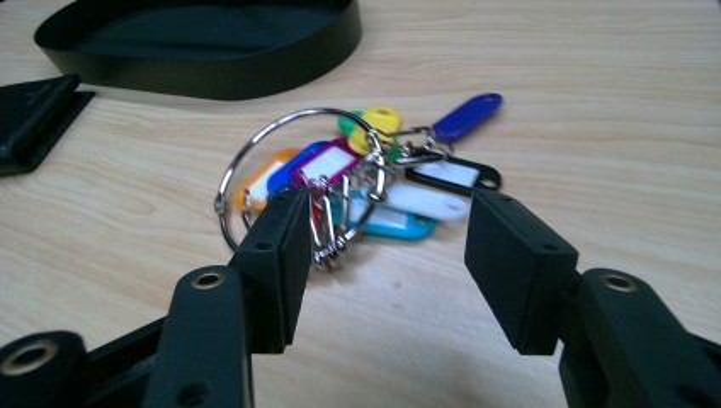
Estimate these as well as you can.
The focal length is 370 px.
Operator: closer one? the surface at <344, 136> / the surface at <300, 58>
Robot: The surface at <344, 136>
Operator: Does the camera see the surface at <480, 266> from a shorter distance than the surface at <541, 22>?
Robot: Yes
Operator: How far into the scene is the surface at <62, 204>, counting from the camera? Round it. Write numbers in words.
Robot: Twenty-one centimetres
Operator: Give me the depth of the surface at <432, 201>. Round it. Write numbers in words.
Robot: Sixteen centimetres
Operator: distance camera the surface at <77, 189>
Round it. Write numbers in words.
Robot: Twenty-one centimetres
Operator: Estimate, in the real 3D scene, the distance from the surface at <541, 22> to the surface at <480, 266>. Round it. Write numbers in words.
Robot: Twenty-four centimetres
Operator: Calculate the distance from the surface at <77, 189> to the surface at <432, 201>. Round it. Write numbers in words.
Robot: Twenty centimetres
